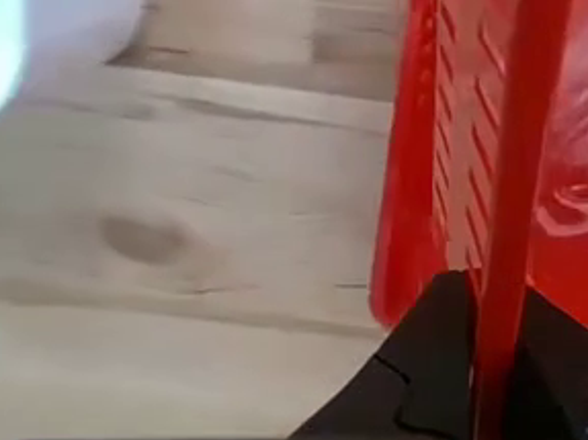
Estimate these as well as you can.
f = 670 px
Work out which of point (439, 342) and point (97, 54) is closer to the camera. Reply in plain English.
Between point (439, 342) and point (97, 54), the lens is nearest to point (439, 342).
Work out which of point (33, 320) and point (382, 402) is closer to the camera. Reply in plain English.
Between point (33, 320) and point (382, 402), the lens is nearest to point (382, 402).
What distance is point (121, 150) from the camera at? Reply in plain English.
Seen from the camera, point (121, 150) lies at a depth of 25.7 cm.
Can you tell how far point (244, 318) is from the camera? Reply in plain English.
The distance from the camera to point (244, 318) is 27.1 cm.
From this vantage point, how far off is point (330, 389)? Reply in plain English.
Seen from the camera, point (330, 389) lies at a depth of 27.4 cm.
